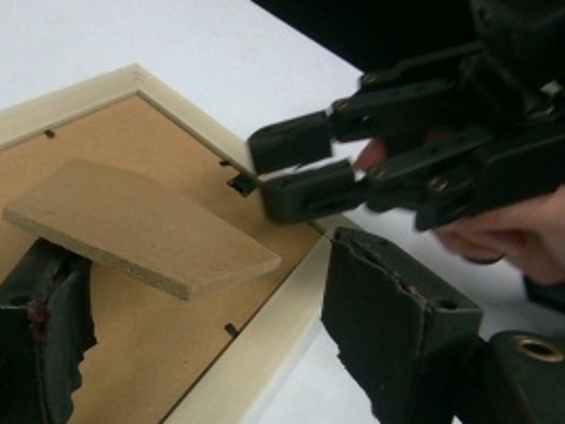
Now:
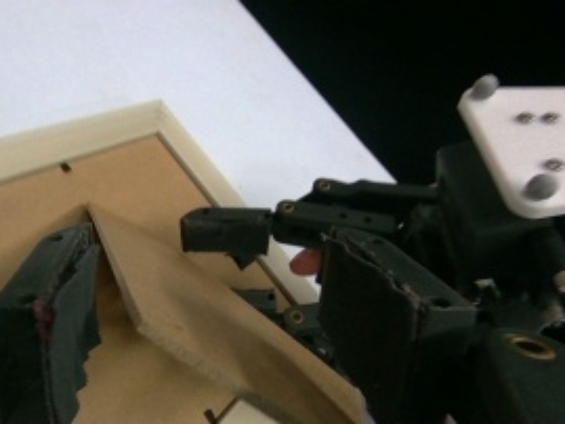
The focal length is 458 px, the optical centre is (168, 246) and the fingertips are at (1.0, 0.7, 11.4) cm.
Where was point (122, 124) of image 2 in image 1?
[100, 89]
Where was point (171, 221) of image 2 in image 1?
[163, 164]
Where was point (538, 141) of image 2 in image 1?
out of view
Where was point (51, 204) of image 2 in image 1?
[39, 166]
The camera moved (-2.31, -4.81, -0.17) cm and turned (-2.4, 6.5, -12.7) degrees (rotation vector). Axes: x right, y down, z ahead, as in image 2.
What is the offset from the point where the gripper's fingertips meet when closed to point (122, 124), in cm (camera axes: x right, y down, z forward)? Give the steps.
Same point in image 1: (100, 89)
Lens distortion: small
With the camera's turn undone = (100, 89) rotated by (2.4, -6.5, 12.7) degrees = (85, 47)
Shift in y = 47 − 124 = -77 px
Pixels from centre = 47 − 246 = -199 px
Depth = (focal length × move down − pixels from centre × move ahead) ÷ shift = (458 × (-4.81) − (-199) × (-0.17)) ÷ (-77) = (-2202.98 − 33.83) ÷ (-77) = -2236.81 ÷ (-77) = 29.0 cm
Right of the camera = (x − centre x) × depth ÷ focal length = (122 − 168) × 29.0 ÷ 458 = -2.9 cm
Down from the camera = (y − centre y) × depth ÷ focal length = (124 − 246) × 29.0 ÷ 458 = -7.7 cm
Offset = (right, down, depth) − fingertips = (-2.9, -7.7, 29.0) − (1.0, 0.7, 11.4) = (-3.9, -8.4, 17.6) cm
Is that point where the fingertips would close? no
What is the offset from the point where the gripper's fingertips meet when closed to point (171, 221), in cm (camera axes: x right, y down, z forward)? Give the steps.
Same point in image 1: (163, 164)
Lens distortion: small
With the camera's turn undone = (163, 164) rotated by (2.4, -6.5, 12.7) degrees = (132, 139)
Shift in y = 139 − 221 = -82 px
Pixels from centre = 139 − 246 = -107 px
Depth = (focal length × move down − pixels from centre × move ahead) ÷ shift = (458 × (-4.81) − (-107) × (-0.17)) ÷ (-82) = (-2202.98 − 18.19) ÷ (-82) = -2221.17 ÷ (-82) = 27.1 cm
Right of the camera = (x − centre x) × depth ÷ focal length = (171 − 168) × 27.1 ÷ 458 = 0.2 cm
Down from the camera = (y − centre y) × depth ÷ focal length = (221 − 246) × 27.1 ÷ 458 = -1.5 cm
Offset = (right, down, depth) − fingertips = (0.2, -1.5, 27.1) − (1.0, 0.7, 11.4) = (-0.8, -2.2, 15.7) cm
Is that point where the fingertips would close? no
